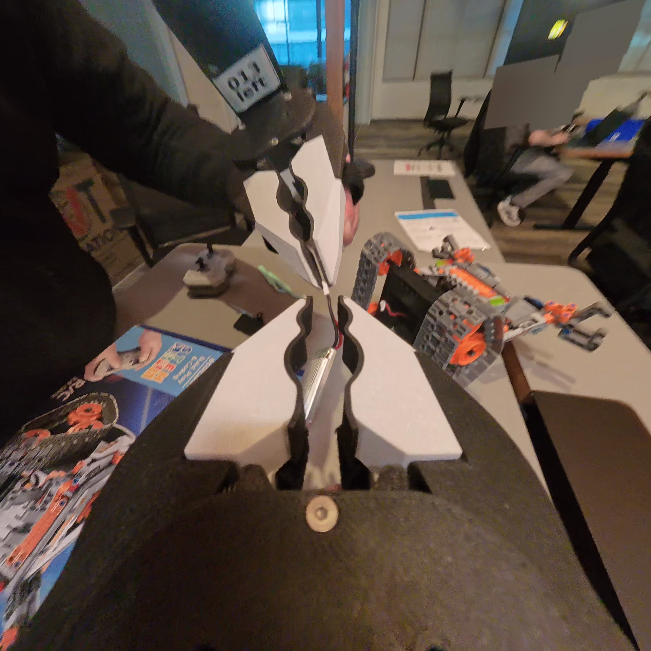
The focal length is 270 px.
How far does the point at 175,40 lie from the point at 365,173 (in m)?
2.564

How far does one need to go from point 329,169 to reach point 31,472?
11.86 inches

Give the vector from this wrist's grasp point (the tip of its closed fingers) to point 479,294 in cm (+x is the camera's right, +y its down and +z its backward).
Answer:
(15.9, -1.7, -13.0)

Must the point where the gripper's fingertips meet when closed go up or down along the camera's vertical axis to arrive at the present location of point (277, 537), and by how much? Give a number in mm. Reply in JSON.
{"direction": "down", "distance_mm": 51}

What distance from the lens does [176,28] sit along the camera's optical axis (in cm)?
14.3

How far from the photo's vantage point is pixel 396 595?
0.041 meters

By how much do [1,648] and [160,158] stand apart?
16.01 inches

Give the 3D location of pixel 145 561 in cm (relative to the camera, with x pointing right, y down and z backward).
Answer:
(-2.9, 3.8, -4.3)

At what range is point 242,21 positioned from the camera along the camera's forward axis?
15.2 cm

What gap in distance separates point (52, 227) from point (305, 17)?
253.70 inches

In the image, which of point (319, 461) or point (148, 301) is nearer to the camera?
point (319, 461)

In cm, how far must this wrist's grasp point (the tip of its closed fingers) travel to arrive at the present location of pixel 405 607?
12.6

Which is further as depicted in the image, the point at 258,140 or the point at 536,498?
the point at 258,140

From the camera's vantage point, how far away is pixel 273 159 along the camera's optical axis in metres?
0.193

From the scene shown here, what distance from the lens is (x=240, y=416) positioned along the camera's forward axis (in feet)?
0.234

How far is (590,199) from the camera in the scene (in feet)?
7.771

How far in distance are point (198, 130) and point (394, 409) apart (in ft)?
1.271

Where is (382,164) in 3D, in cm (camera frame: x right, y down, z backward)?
(30.0, -84.2, -142.6)

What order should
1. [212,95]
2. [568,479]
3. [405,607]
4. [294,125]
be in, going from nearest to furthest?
[405,607], [294,125], [568,479], [212,95]

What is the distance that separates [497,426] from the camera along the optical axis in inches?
2.76

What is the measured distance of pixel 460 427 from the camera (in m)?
0.069

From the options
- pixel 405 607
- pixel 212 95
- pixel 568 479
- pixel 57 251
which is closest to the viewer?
pixel 405 607

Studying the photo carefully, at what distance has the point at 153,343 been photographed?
294 millimetres

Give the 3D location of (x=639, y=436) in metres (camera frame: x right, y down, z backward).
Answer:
(0.307, 0.109, -0.267)

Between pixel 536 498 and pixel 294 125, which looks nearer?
pixel 536 498

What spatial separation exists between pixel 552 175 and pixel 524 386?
9.651 feet

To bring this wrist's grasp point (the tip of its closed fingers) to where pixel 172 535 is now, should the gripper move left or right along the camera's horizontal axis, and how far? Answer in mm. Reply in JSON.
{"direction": "left", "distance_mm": 27}
